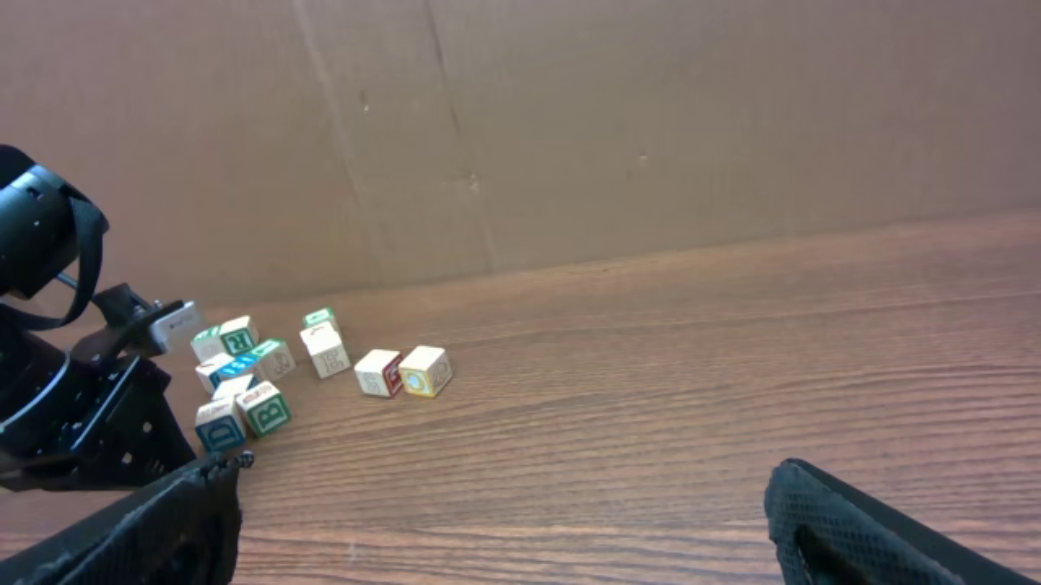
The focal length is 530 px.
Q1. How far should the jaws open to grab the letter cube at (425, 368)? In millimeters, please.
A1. about 46 mm

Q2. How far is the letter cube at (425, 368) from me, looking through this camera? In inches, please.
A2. about 17.0 in

